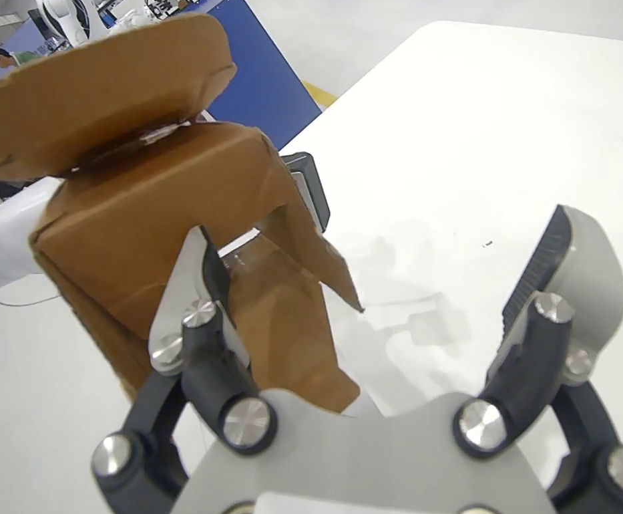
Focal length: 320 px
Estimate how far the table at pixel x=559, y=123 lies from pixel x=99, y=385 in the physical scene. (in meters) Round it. The estimated distance from the table at pixel x=559, y=123 to pixel x=99, y=385 is 1.89 m.
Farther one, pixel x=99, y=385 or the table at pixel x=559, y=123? Of the pair pixel x=99, y=385 and the table at pixel x=559, y=123, the one farther out is pixel x=99, y=385.
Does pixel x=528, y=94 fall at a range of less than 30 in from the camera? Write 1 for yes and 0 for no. 1
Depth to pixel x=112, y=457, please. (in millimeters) From the viewpoint of this photo, pixel x=112, y=457 is 75 mm away.
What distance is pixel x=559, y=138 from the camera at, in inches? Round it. The depth of pixel x=559, y=138 is 14 in.
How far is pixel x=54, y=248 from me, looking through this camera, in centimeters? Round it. Pixel x=54, y=248 appears at a camera distance of 11 cm.
